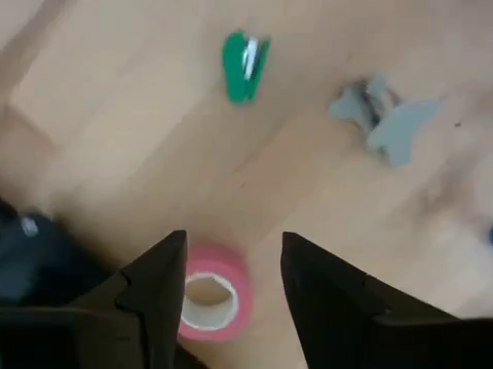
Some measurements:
If a spotlight crossed the photo starting at the right edge, would it light the grey staple remover after or before lighting the centre?
A) after
B) before
B) before
In standard image pixel coordinates, would the check x(the grey staple remover) > x(the green stapler) pass?
A) no
B) yes
B) yes
